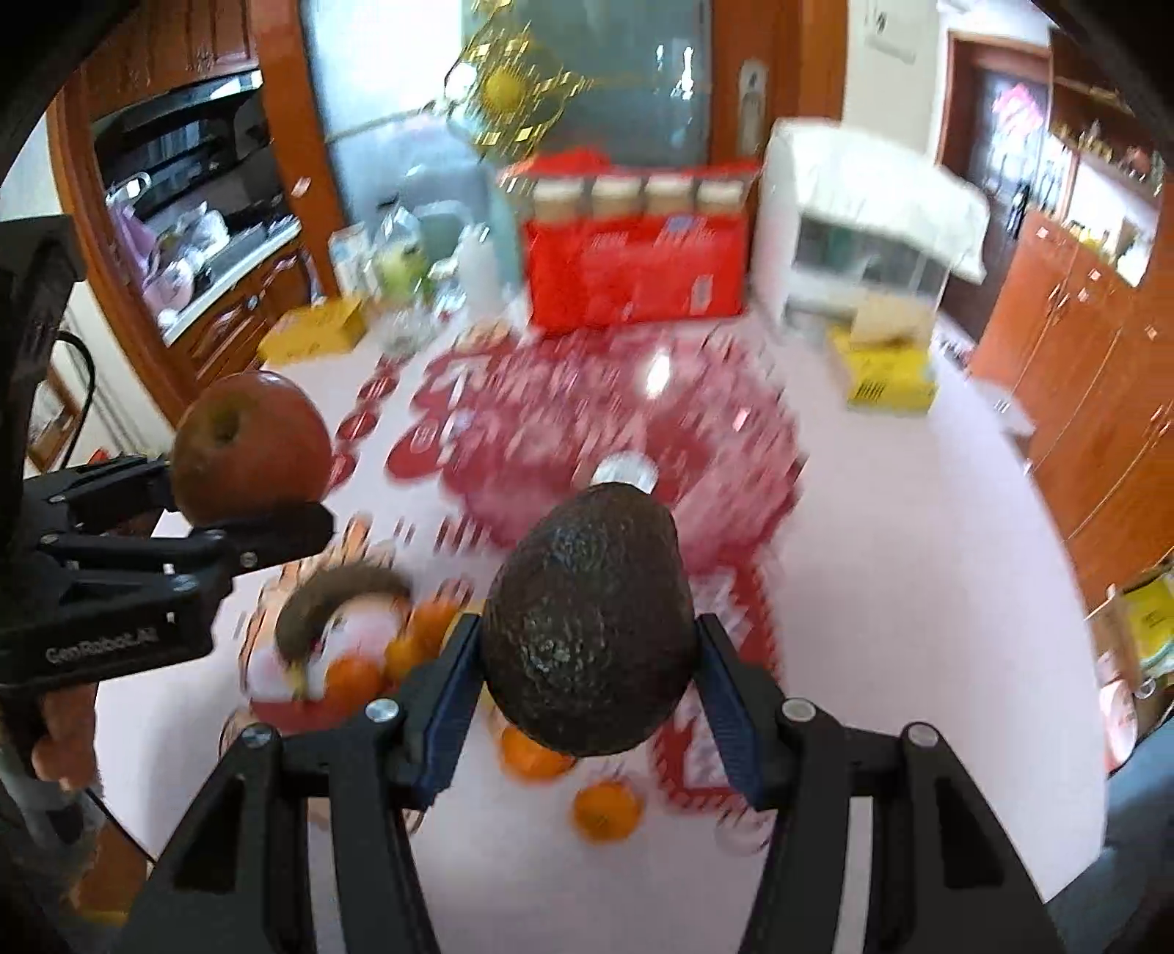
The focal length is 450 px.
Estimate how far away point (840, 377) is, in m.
0.451
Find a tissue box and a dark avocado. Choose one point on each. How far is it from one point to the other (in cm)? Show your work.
Tissue box: at (332, 326), depth ≈ 54.1 cm
Dark avocado: at (588, 641), depth ≈ 9.6 cm
Gap in the image plane ≈ 47.6 cm
Depth gap = 54.1 − 9.6 = 44.5 cm
Distance = √(gap in the image plane² + depth gap²) = √(47.6² + 44.5²) = 65.2 cm
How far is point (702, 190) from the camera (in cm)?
43.4
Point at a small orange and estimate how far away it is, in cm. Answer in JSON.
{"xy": [605, 813], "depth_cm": 20.8}
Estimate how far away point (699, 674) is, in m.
0.105
